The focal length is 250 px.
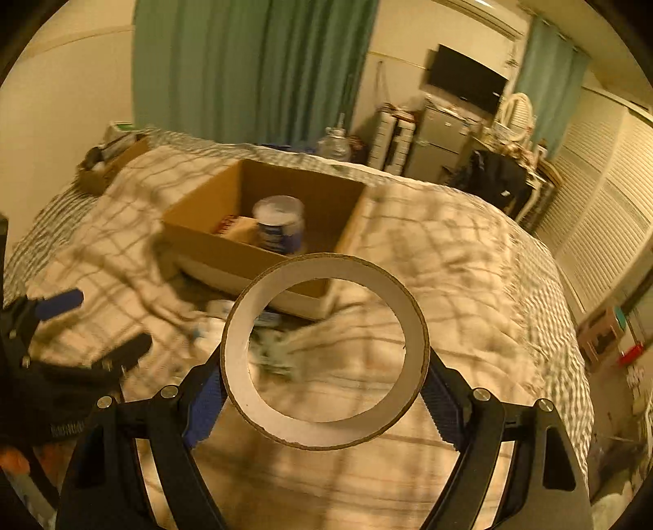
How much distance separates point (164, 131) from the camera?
0.633 metres

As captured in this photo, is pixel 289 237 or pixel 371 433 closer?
pixel 371 433

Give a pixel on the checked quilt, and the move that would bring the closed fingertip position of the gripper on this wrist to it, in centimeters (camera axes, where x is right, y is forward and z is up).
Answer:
[449, 261], offset (17.3, 19.7, 5.3)

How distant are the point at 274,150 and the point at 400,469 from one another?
26.78 inches

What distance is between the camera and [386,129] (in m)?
1.679

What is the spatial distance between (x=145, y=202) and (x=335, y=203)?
328 millimetres

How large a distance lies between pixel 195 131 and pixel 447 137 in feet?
6.074

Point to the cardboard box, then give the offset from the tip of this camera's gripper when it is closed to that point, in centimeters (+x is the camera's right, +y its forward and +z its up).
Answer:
(212, 241), offset (-11.8, 11.1, 7.0)

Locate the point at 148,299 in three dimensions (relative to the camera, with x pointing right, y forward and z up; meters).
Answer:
(-0.206, 0.239, -0.030)

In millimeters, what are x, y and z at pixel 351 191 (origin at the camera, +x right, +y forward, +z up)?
(36, 352, 119)

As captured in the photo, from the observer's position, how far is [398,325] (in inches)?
10.04

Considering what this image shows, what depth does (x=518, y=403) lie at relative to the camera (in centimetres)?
16.7

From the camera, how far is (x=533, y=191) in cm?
168.2

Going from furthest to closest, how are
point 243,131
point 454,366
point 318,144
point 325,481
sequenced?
point 243,131 → point 318,144 → point 454,366 → point 325,481

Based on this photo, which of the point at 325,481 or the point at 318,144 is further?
the point at 318,144

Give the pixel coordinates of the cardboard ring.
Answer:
(327, 428)

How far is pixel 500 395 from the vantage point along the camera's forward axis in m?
0.177

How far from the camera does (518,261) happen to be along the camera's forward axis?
391 mm

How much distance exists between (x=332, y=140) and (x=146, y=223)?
1.626m

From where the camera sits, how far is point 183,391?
0.067m
